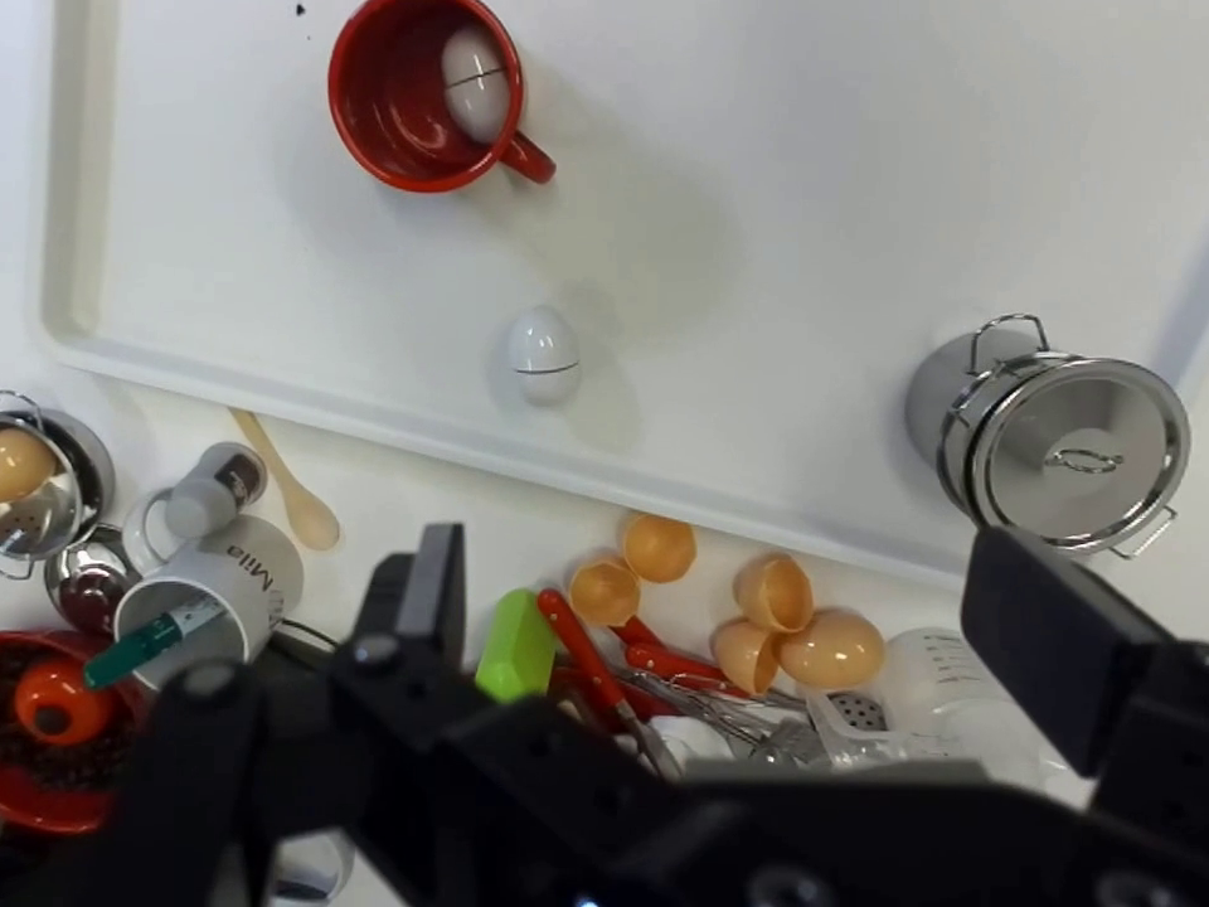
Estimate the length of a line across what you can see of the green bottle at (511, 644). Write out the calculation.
Actual span ≈ 4.5 cm
Opposite edges: (485, 638), (556, 656)
Apparent span = √((556 - 485)² + (656 - 638)²) = 73 px
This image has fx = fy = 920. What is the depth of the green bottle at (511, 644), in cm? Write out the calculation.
Distance = focal length · actual span / apparent span = 920 · 4.5 / 73 = 56.7 cm
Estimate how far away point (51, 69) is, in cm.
50.8
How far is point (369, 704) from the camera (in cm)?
10.7
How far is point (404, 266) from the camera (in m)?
0.534
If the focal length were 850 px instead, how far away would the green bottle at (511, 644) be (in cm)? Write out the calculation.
Distance = focal length · actual span / apparent span = 850 · 4.5 / 73 = 52.4 cm
